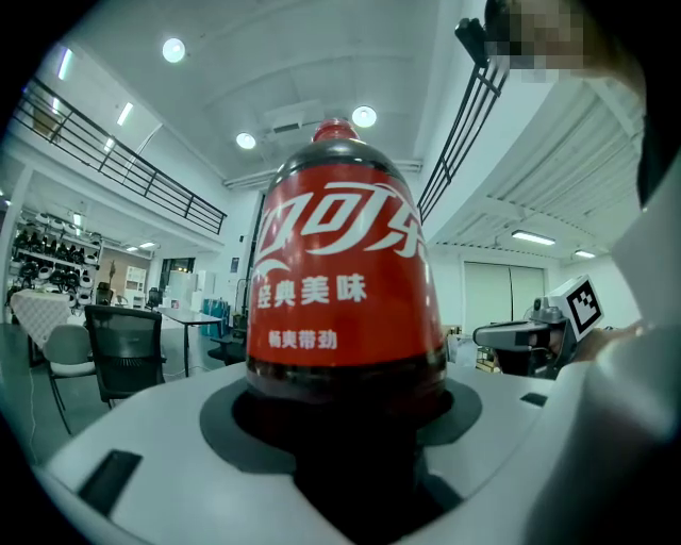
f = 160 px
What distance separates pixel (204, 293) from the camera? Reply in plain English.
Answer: The camera is 3.57 m from pixel (204, 293).
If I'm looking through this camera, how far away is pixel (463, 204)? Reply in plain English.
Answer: 1.61 m from the camera.
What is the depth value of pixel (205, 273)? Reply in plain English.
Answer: 3.69 m or so.
